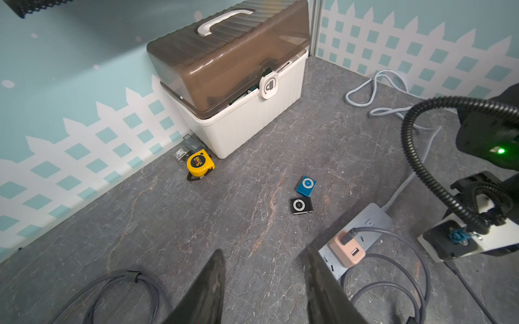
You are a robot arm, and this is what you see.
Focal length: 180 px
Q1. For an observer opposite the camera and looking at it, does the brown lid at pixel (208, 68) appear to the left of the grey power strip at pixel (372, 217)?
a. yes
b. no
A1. b. no

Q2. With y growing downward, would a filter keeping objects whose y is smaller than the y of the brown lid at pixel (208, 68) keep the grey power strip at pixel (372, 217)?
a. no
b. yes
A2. a. no

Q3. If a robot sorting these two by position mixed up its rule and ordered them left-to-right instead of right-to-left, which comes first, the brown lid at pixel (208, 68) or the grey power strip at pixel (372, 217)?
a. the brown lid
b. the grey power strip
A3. a. the brown lid

